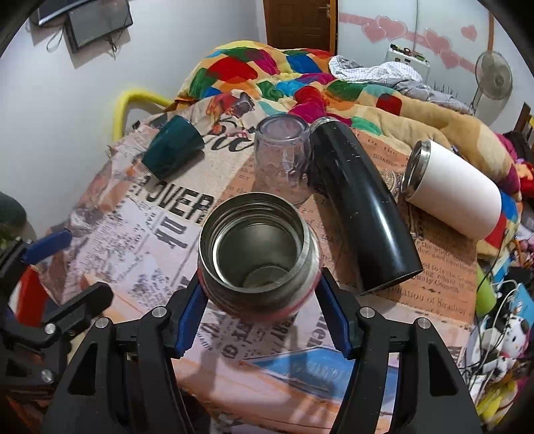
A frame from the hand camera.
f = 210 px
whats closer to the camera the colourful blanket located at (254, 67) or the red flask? The red flask.
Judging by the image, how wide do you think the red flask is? 55mm.
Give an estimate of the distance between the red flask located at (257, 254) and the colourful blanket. 737mm.
